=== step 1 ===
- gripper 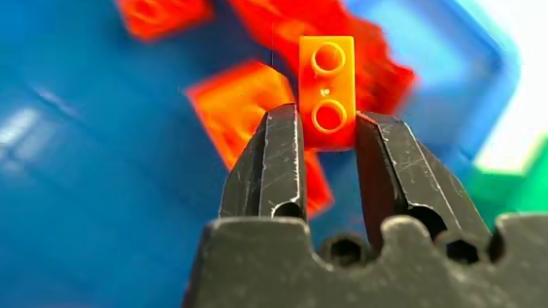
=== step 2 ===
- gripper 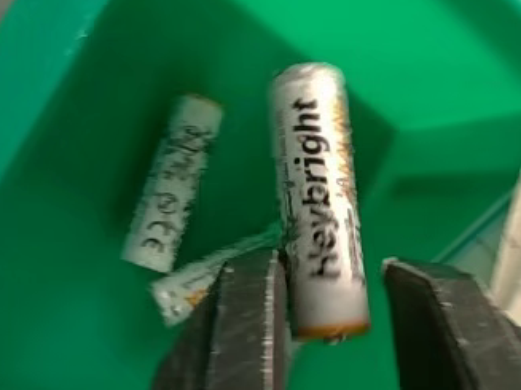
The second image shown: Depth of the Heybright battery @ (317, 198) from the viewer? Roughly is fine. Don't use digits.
Eleven centimetres.
